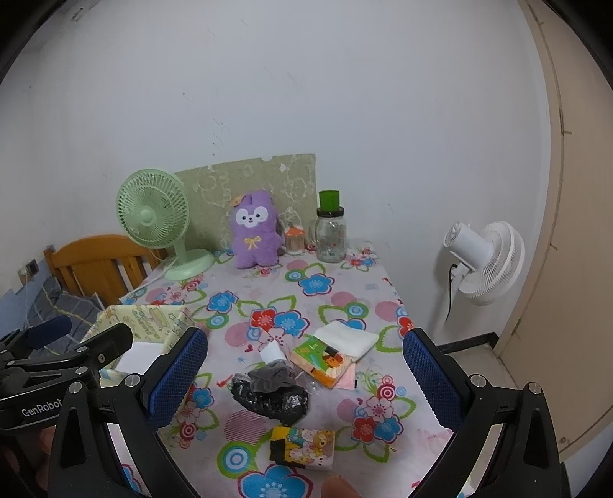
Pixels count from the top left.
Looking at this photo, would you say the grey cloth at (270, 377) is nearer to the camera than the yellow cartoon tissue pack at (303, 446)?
nope
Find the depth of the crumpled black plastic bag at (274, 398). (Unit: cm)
It's roughly 26.1 cm from the lens.
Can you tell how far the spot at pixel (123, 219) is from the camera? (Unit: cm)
47.2 cm, roughly.
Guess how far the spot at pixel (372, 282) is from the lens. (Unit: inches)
It's 21.1 in away.
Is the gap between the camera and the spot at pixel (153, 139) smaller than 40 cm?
nope
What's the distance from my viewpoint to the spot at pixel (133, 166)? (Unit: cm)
It's about 61.5 cm away.
